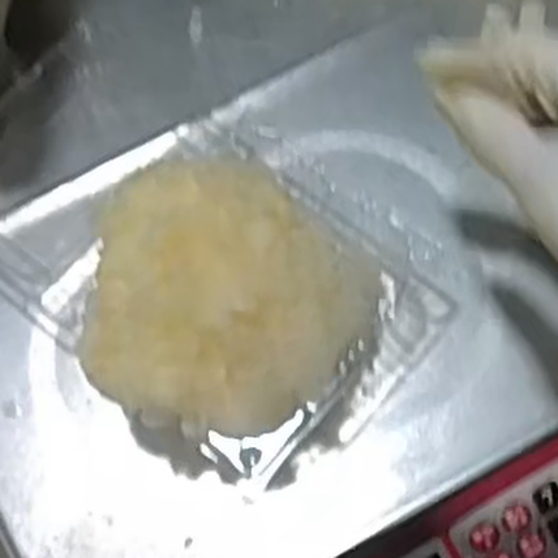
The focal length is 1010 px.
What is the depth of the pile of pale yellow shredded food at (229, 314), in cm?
42.7
